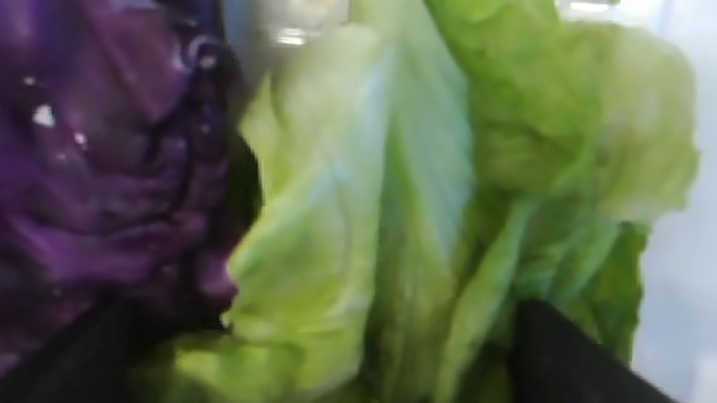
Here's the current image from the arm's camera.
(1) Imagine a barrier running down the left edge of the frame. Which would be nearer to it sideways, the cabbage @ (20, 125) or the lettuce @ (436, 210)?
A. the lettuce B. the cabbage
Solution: B
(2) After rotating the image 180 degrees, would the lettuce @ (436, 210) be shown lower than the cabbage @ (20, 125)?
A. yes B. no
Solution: B
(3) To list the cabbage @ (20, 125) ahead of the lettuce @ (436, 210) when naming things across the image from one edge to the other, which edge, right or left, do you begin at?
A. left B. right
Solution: A
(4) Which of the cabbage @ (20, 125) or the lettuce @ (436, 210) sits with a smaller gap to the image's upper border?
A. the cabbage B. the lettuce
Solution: A
